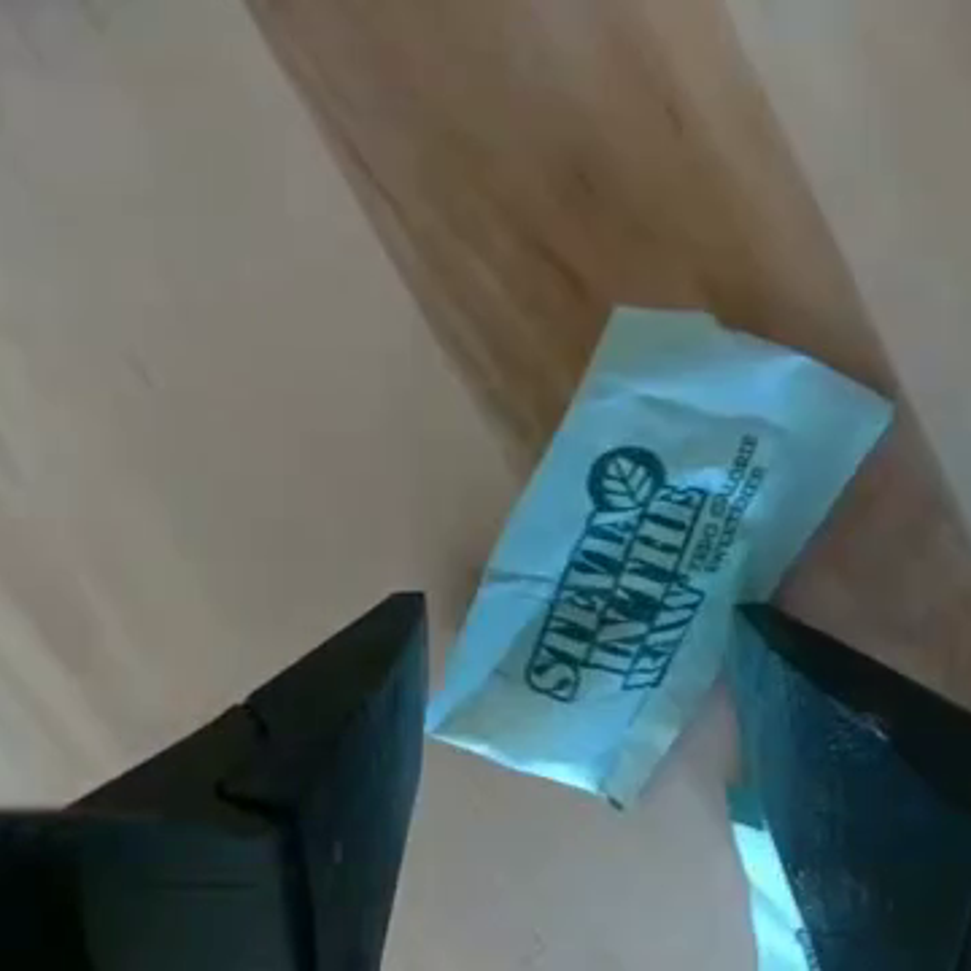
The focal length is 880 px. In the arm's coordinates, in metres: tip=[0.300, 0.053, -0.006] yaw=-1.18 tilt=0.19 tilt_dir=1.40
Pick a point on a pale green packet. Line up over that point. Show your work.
Pale green packet: pixel (716, 435)
Spot straight below the gripper: (597, 645)
Error right in the image ≈ 0.013 m
Error up in the image ≈ 0.027 m
Image right, in the arm's axes = (cos(yaw), sin(yaw)) = (cos(-1.18), sin(-1.18)) = (0.381, -0.925)
Image up, in the arm's axes = (-sin(yaw), cos(yaw)) = (0.925, 0.381)
Move = error right × image right + error up × image up = 0.013 × (0.381, -0.925) + 0.027 × (0.925, 0.381) = (0.030, -0.002) m
New position = tip + move = (0.300, 0.053) + (0.030, -0.002) = (0.330, 0.051) m
Length of the move = √(0.030² + (-0.002)²) = 0.030 m
Already lined up (within 0.02 m)? 0.030 ≥ 0.02, so no
